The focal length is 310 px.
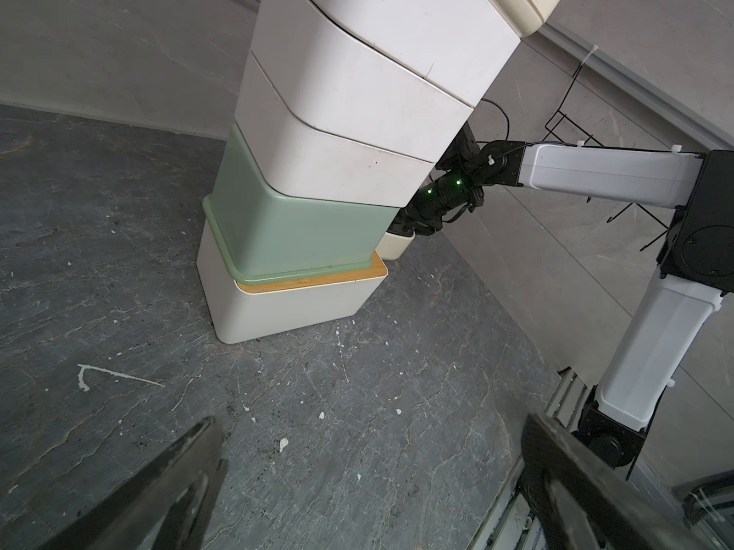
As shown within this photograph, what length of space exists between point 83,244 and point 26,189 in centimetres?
8.9

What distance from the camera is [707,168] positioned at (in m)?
0.30

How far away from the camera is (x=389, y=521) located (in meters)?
0.33

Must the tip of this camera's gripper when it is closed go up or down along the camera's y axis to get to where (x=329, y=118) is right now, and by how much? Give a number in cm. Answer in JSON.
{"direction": "up", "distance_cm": 15.1}

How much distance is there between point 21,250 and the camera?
30.9 cm

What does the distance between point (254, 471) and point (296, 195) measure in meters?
0.24

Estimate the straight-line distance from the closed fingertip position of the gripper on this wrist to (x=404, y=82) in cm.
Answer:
22.1

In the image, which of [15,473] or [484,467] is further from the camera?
[484,467]

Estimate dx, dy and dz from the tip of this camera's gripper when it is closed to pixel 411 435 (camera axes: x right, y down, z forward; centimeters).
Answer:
(5.5, 14.6, 30.7)

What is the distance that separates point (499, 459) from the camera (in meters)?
0.46

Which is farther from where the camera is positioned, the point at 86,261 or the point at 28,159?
the point at 28,159

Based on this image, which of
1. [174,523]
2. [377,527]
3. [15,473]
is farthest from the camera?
[377,527]

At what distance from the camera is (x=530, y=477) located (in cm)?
9.3

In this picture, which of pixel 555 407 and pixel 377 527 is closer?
pixel 377 527

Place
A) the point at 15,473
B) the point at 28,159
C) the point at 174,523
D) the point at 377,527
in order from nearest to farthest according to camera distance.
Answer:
1. the point at 174,523
2. the point at 15,473
3. the point at 377,527
4. the point at 28,159

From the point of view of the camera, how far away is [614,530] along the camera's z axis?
61 millimetres

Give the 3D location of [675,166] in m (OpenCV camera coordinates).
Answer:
(0.341, -0.112, 0.327)

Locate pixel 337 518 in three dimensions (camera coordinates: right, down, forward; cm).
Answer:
(-2.8, 22.0, 30.6)

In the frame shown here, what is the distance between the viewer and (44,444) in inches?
9.52

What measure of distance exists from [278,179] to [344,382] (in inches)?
10.16

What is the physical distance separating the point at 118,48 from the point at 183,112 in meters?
0.12

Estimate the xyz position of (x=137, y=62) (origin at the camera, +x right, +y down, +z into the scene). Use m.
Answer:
(-0.348, -0.303, 0.465)

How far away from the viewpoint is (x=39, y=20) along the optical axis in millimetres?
384

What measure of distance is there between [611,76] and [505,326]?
52.4 centimetres

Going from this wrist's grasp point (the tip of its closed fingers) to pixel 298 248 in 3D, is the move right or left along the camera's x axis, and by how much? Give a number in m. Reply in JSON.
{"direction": "left", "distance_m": 0.071}

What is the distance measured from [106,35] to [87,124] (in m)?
0.12

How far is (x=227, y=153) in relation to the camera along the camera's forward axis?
299 millimetres
